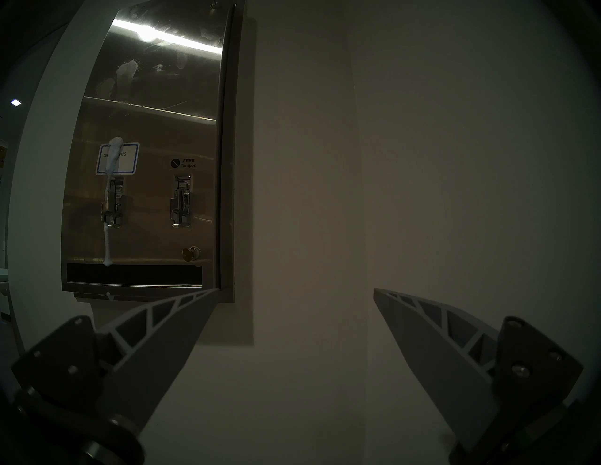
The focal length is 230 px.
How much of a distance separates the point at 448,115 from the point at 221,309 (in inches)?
20.35

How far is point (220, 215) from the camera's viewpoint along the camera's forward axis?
40.3 centimetres

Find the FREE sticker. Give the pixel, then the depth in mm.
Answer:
(186, 163), 368 mm

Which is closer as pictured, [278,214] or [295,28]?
[278,214]

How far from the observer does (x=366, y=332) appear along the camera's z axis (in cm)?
42.5

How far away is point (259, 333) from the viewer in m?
0.409

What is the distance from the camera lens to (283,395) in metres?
0.400

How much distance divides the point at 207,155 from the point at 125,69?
27.6 centimetres

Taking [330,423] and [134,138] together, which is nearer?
[134,138]

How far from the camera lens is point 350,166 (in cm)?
45.0

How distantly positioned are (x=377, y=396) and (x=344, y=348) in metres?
0.118

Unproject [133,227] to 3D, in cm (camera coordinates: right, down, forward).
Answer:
(-27.1, -0.5, 35.5)

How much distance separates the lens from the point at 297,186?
17.23 inches

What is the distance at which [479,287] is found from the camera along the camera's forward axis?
298 mm

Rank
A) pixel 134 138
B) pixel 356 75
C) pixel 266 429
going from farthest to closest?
pixel 356 75 → pixel 266 429 → pixel 134 138

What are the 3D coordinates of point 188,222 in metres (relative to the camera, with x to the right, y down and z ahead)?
(-0.176, -0.013, 0.362)

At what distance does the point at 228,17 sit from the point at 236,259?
496mm

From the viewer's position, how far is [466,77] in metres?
0.300

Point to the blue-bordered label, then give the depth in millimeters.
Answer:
(128,158), 361 millimeters
